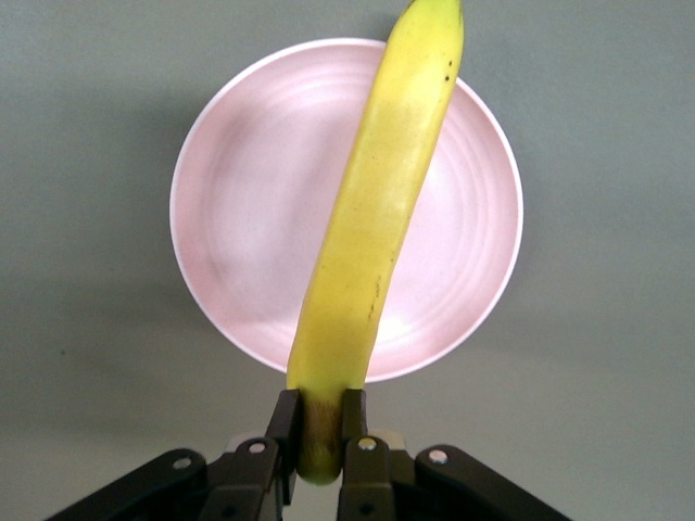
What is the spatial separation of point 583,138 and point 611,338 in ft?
0.448

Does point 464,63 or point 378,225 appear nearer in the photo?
point 378,225

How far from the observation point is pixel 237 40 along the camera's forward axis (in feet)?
0.737

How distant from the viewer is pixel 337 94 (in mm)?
224

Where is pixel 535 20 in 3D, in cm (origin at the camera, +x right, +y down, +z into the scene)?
(9.9, -12.9, 22.1)

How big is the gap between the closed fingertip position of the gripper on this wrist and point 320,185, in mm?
131

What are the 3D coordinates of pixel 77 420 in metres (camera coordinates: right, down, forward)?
(-0.201, 0.117, 0.307)

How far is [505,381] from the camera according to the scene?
0.294 metres

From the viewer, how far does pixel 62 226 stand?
0.851 ft

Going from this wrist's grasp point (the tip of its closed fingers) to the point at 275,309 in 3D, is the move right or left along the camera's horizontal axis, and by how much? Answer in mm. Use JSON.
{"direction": "left", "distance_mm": 36}

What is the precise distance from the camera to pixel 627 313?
27.6cm

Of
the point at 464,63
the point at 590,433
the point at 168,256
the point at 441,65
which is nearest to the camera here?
the point at 441,65

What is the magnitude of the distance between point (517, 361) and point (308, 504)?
19.8cm

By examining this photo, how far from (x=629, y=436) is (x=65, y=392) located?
1.358ft

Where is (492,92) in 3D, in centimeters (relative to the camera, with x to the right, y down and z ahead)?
(7.9, -9.4, 23.3)

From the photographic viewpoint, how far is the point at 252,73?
0.207 m

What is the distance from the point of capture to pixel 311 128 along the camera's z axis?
232 mm

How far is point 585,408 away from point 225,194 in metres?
0.288

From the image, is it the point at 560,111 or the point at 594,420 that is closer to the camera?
the point at 560,111

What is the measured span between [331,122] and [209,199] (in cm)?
8.2

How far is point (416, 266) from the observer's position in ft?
0.845

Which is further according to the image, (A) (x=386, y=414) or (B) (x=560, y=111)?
(A) (x=386, y=414)

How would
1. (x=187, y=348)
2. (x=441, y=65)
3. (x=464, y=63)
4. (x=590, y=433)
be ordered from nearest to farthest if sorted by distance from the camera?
(x=441, y=65) → (x=464, y=63) → (x=187, y=348) → (x=590, y=433)

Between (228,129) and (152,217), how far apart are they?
0.078 m

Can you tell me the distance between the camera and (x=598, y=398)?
11.74 inches

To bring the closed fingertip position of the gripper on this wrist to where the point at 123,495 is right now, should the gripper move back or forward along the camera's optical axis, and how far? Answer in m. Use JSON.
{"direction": "back", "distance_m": 0.066}

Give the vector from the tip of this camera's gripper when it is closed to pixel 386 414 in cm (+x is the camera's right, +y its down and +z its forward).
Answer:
(3.7, 5.0, 14.0)
